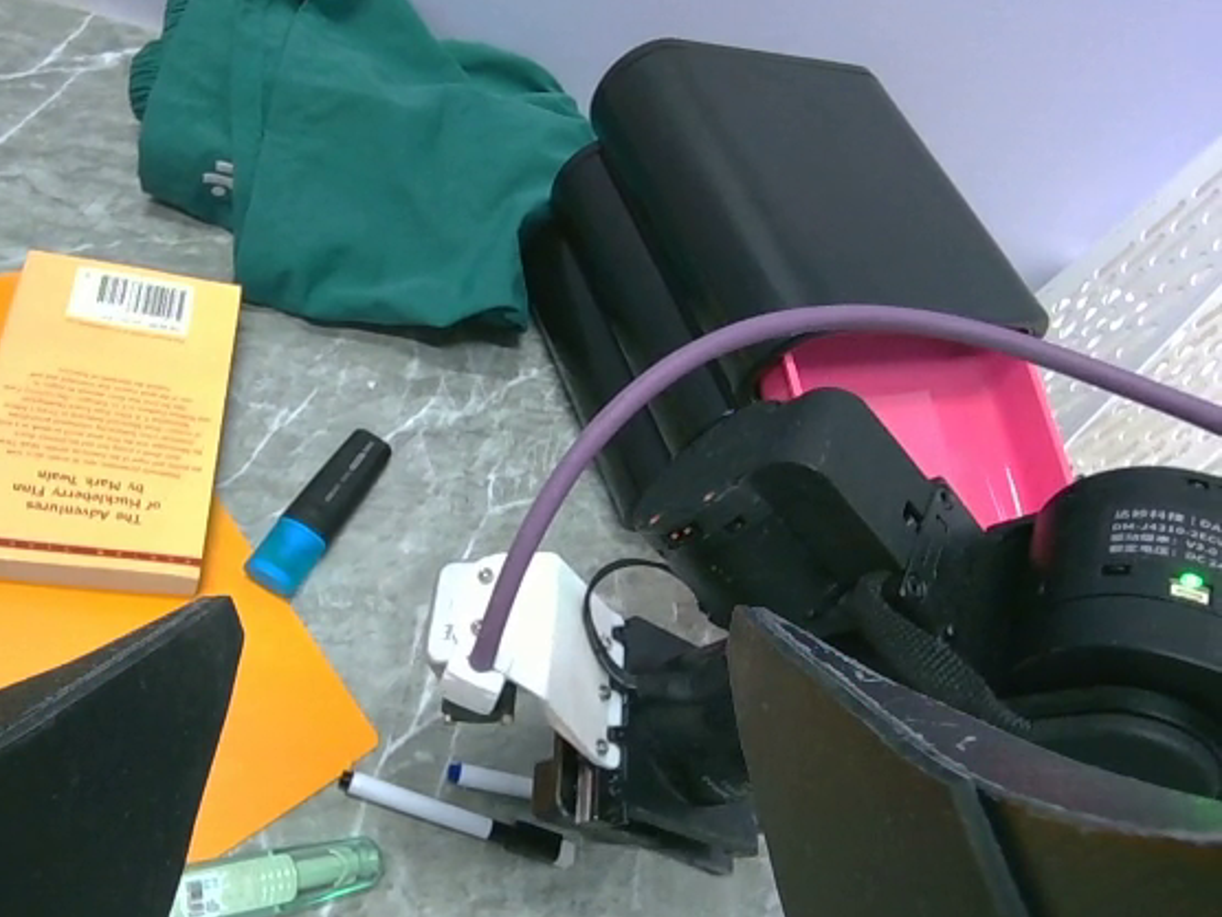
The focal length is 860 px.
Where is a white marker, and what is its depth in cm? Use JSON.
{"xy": [526, 838], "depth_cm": 38.7}
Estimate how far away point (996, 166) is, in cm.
70.6
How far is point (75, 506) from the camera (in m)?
0.382
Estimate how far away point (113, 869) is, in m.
0.105
